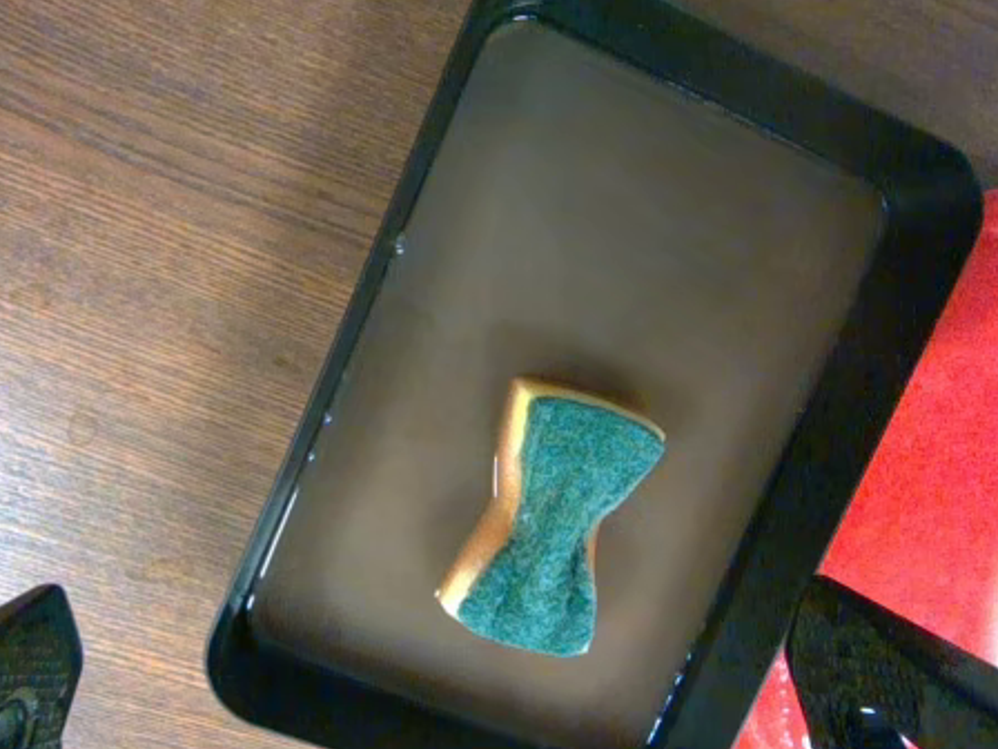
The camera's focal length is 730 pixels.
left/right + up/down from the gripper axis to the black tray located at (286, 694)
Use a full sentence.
Getting the TCP in line with the black tray located at (286, 694) takes 0.055 metres left and 0.151 metres down.
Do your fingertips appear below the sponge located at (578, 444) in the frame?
Yes.
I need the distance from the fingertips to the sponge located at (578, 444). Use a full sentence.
The sponge located at (578, 444) sits 0.163 metres from the gripper's fingertips.
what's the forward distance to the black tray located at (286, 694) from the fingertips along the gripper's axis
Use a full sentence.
Counting only the direction the gripper points, the black tray located at (286, 694) is ahead of the jaw tips by 0.112 metres.
